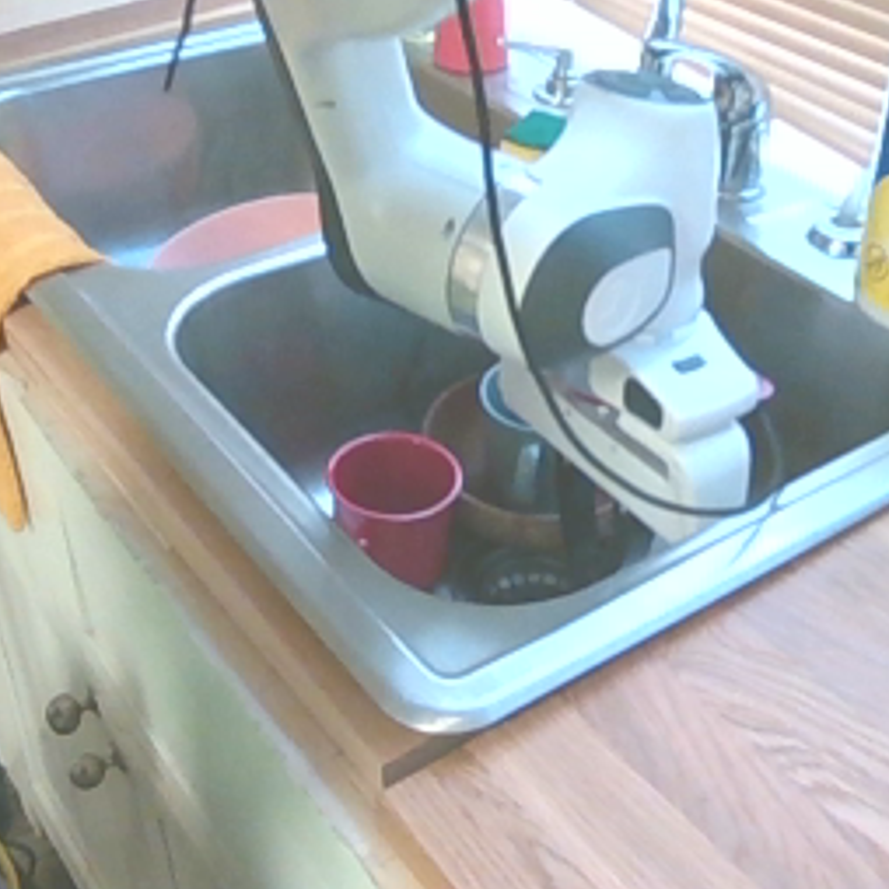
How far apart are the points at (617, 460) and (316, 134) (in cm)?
27.3
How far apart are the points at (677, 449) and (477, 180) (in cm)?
18.6
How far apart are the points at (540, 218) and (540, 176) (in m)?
0.029
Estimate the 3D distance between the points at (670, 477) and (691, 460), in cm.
3.1
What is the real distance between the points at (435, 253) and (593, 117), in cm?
10.4
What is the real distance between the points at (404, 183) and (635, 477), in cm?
22.9
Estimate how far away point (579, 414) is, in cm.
83.6
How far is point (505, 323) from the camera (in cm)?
66.7
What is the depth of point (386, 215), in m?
0.695
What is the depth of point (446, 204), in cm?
67.8
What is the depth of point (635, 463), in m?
0.799
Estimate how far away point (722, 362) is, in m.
0.761
